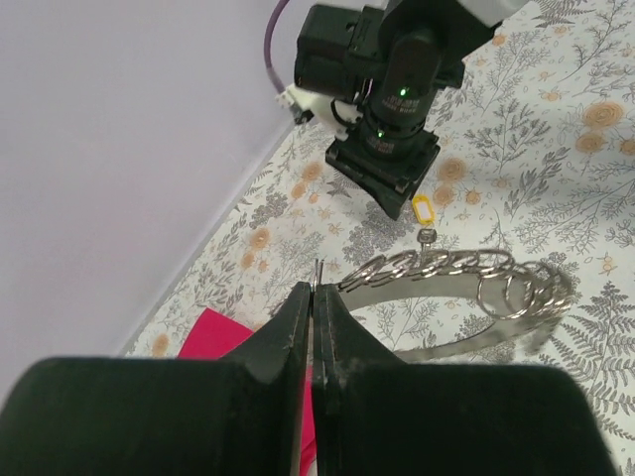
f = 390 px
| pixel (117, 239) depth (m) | 0.647 |
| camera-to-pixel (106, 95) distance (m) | 0.546 |
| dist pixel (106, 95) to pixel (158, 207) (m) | 0.196 |
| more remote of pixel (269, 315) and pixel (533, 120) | pixel (269, 315) |
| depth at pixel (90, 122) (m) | 0.547 |
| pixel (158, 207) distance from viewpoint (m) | 0.672 |
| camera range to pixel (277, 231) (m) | 0.649 |
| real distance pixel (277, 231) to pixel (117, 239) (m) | 0.271 |
